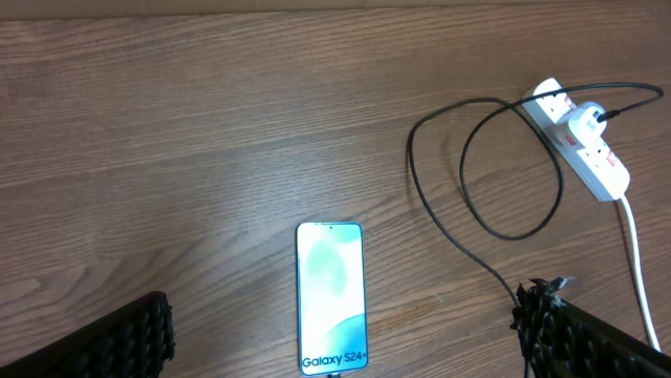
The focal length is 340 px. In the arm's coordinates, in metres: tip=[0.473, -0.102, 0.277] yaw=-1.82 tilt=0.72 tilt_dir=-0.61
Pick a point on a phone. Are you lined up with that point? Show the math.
Phone: pixel (329, 242)
Going straight down, the gripper lands at: (254, 273)
Error right in the picture ≈ 0.079 m
Error up in the picture ≈ 0.035 m
Picture right, in the arm's axes = (cos(yaw), sin(yaw)) = (cos(-1.82), sin(-1.82)) = (-0.247, -0.969)
Picture up, in the arm's axes = (-sin(yaw), cos(yaw)) = (0.969, -0.247)
Move = error right × picture right + error up × picture up = 0.079 × (-0.247, -0.969) + 0.035 × (0.969, -0.247) = (0.014, -0.085) m
Target = tip + move = (0.473, -0.102) + (0.014, -0.085) = (0.487, -0.187) m
Distance to move = √(0.014² + (-0.085)²) = 0.086 m
Lined up (within 0.02 m)? 0.086 ≥ 0.02, so no
